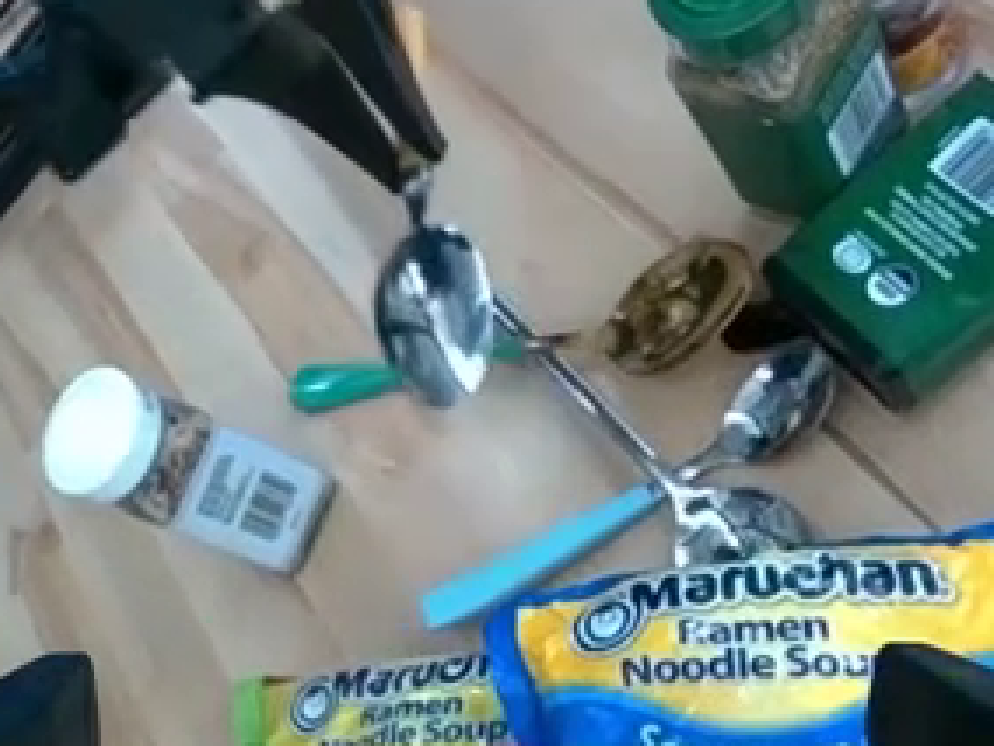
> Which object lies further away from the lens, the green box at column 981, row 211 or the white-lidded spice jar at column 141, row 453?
the white-lidded spice jar
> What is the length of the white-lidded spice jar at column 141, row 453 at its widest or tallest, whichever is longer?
106 mm
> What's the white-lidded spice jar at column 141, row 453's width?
40 mm
